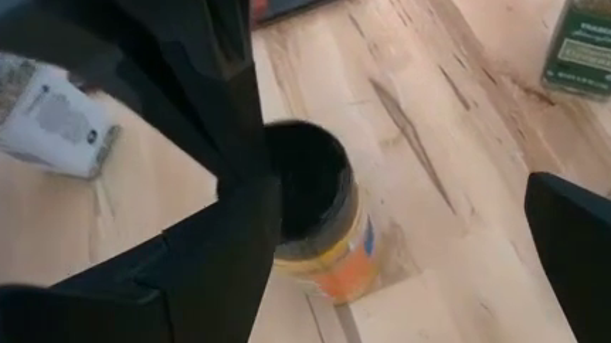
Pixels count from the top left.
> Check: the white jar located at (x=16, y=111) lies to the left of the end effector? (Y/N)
Y
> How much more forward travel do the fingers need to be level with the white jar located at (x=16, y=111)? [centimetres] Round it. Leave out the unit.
11
